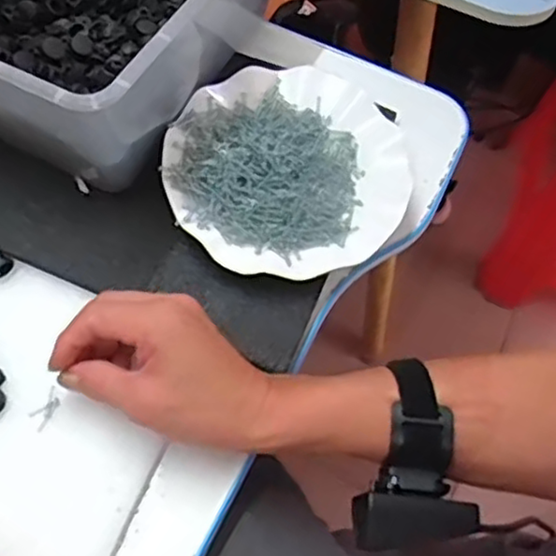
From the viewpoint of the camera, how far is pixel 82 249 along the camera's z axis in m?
0.500

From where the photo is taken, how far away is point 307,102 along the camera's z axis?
54.8cm

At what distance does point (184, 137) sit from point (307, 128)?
0.098m

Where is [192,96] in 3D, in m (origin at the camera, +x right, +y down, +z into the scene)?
(-0.068, -0.145, 0.528)

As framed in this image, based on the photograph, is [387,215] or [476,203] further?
[476,203]

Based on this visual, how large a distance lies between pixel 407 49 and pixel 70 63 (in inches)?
16.99

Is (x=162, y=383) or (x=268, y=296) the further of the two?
(x=268, y=296)

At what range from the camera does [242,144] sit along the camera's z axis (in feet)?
1.670

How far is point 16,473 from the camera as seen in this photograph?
44.3 centimetres

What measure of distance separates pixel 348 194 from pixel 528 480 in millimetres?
227

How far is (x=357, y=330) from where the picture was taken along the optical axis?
1.169 metres

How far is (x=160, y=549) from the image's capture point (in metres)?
0.439

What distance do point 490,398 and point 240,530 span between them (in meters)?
0.184

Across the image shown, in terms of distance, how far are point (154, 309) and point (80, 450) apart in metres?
0.109

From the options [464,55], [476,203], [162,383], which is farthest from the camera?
[476,203]

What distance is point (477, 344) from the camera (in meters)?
1.258

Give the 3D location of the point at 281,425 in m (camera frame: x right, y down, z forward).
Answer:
(0.002, 0.084, 0.419)

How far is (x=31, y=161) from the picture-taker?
523 mm

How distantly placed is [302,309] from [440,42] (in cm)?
68.1

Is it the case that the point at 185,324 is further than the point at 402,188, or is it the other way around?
the point at 402,188

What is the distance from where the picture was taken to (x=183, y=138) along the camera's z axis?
50.8 centimetres

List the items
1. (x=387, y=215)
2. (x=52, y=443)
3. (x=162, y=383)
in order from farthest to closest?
(x=387, y=215)
(x=52, y=443)
(x=162, y=383)

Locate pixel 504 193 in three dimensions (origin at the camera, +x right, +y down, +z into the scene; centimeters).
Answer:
(42.1, -16.0, 125.1)
